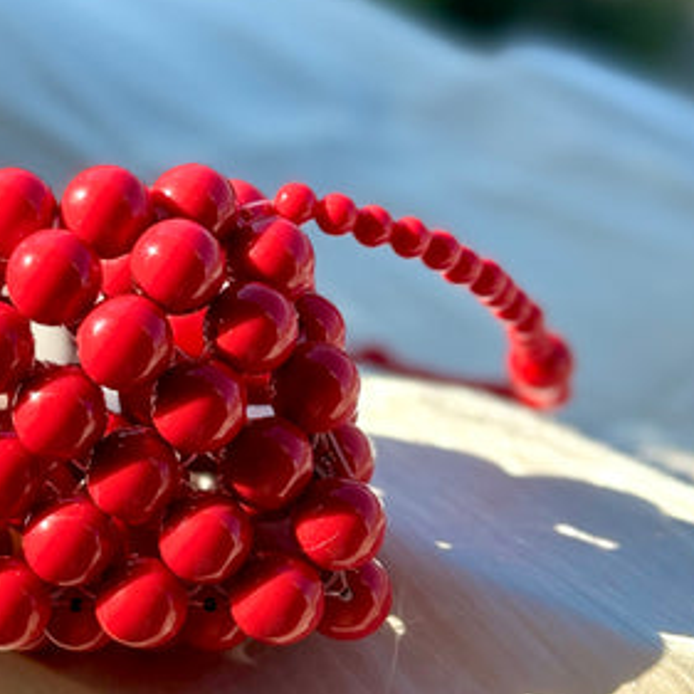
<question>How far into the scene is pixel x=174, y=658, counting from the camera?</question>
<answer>The depth is 31.9 cm.</answer>
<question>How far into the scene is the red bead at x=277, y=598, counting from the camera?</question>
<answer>The depth is 29.6 cm.</answer>
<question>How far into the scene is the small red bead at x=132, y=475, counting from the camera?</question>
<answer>The depth is 29.3 cm.</answer>
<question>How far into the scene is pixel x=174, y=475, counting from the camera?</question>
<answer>The depth is 29.6 cm.</answer>
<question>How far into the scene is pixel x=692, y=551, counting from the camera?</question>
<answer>The depth is 33.5 cm.</answer>
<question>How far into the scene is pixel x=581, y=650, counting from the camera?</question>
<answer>The depth is 31.2 cm.</answer>
